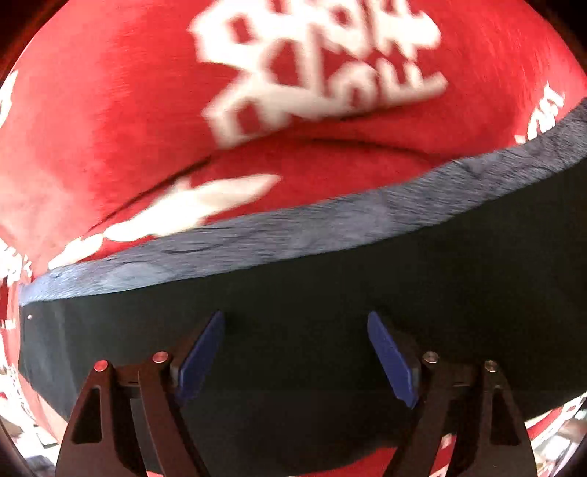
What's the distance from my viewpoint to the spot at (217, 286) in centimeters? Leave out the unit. 13.9
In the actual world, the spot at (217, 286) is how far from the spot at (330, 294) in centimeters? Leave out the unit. 7.2
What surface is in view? A red fabric with white patterns is spread out in view.
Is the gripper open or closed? The gripper is open, with its two fingers apart.
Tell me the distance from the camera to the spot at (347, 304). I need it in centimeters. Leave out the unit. 12.8
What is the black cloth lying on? Red fabric with white patterns
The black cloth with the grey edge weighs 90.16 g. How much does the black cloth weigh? The black cloth weighs 90.16 g.
